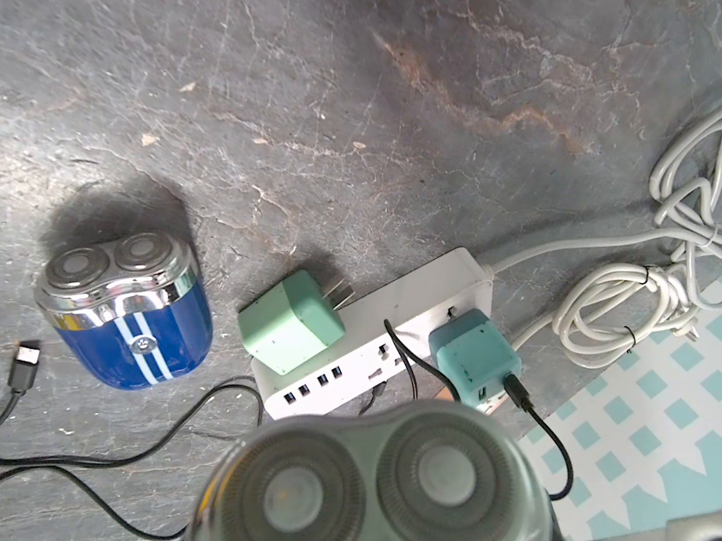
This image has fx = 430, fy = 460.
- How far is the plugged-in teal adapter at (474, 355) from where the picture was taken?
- 25.9 cm.
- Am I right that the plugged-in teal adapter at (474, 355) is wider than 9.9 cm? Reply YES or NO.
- NO.
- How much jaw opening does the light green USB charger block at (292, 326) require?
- 4.7 cm.
